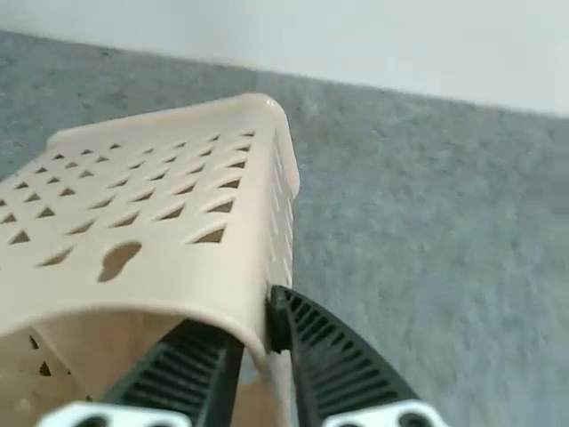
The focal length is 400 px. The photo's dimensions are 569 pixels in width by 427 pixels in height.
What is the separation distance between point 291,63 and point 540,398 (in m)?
0.311

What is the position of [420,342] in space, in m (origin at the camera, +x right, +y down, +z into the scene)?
(0.074, 0.076, 0.239)

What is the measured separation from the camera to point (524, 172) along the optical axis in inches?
12.50

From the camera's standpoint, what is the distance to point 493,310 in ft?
0.826

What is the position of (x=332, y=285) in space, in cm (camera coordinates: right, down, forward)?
(2.4, 4.6, 25.7)

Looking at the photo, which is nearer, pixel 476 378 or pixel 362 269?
pixel 476 378

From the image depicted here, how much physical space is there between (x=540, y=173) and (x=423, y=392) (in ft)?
0.663

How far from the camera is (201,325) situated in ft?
0.334

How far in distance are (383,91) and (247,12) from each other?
0.447 ft

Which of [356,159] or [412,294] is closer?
[412,294]

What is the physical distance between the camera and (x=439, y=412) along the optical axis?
0.218m

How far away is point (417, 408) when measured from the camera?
75 millimetres

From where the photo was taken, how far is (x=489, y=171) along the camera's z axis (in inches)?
12.47

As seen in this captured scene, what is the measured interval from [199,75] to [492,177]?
0.267 metres

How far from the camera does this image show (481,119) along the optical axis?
1.149 ft

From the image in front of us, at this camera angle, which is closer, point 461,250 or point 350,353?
point 350,353

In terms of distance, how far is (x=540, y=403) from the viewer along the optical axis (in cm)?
22.2
